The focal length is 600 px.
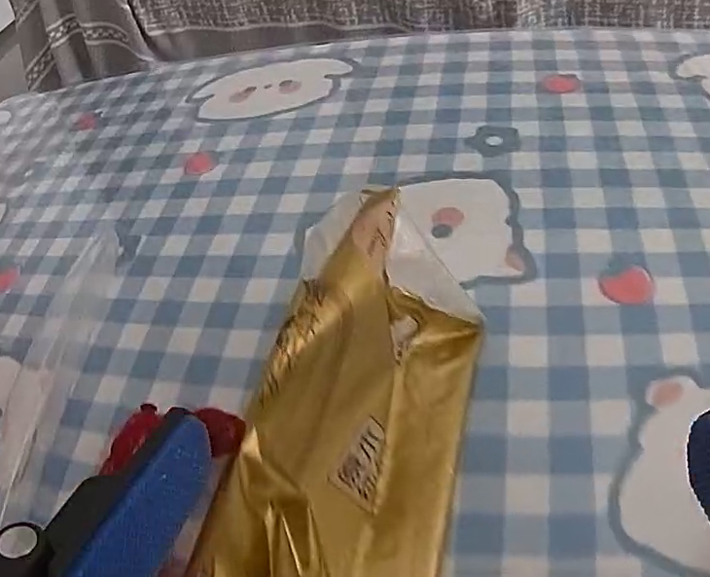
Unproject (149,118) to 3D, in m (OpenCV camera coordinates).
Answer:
(-0.156, -0.122, 0.414)

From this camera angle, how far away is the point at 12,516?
0.220 m

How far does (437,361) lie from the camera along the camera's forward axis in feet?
0.713

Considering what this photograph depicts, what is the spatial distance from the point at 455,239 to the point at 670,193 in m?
0.109

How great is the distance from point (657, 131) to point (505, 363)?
17.2 cm

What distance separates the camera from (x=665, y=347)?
0.208 meters

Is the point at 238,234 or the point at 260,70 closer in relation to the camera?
the point at 238,234

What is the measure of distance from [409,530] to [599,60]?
1.036 ft

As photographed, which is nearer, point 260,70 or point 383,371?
point 383,371

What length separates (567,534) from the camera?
0.571ft

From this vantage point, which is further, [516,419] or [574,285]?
[574,285]

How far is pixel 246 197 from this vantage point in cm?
32.4

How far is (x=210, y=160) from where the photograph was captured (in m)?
0.357

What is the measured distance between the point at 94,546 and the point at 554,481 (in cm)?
15.6

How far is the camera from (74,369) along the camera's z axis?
26.8 cm

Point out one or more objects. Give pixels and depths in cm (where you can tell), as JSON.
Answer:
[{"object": "red wrapper", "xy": [220, 432]}, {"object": "gold foil bag", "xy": [343, 494], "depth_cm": 17.0}]

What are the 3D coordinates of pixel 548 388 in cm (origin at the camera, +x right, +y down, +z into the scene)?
(7.0, 3.8, 21.0)

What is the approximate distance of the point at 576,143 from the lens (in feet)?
0.977
